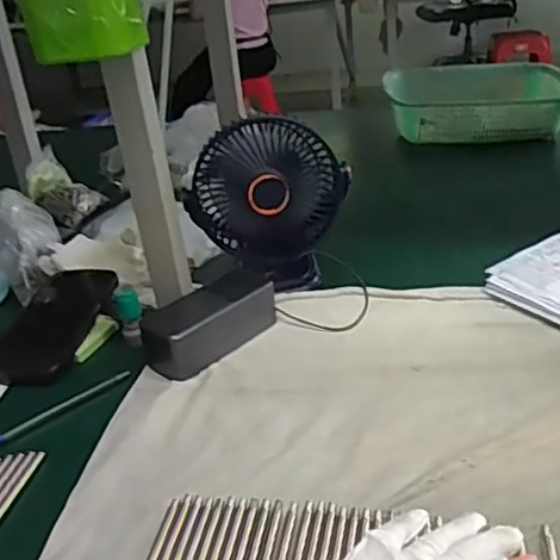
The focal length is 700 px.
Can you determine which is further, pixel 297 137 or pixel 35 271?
pixel 35 271

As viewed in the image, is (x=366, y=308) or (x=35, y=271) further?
(x=35, y=271)

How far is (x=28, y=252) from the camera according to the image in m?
0.812

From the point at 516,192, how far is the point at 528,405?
728 mm

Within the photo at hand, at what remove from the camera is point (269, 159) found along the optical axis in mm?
715

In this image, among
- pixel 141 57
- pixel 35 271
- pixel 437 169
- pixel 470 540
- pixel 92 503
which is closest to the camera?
pixel 470 540

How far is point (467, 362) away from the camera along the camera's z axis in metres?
0.600

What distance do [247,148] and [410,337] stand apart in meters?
0.250

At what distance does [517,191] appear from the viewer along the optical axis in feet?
3.896

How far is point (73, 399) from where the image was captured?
2.070 feet

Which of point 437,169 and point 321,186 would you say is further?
point 437,169

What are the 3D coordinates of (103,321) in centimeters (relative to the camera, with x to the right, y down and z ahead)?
(-18.3, 4.3, 72.7)

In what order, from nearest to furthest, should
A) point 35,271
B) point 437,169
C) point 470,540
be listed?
point 470,540 < point 35,271 < point 437,169

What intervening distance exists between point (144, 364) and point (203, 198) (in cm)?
19.5

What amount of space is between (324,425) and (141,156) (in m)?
0.279

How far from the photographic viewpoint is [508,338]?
2.040 feet

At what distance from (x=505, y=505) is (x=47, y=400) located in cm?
40.7

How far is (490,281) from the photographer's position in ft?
2.311

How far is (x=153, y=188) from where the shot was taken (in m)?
0.626

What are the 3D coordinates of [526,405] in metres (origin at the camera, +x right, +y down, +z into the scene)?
(0.195, 0.099, 0.541)

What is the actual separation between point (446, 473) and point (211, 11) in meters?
0.653

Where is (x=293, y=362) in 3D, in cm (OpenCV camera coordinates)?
(1.3, 7.5, 62.6)

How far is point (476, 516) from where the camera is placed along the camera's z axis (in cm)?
43.8
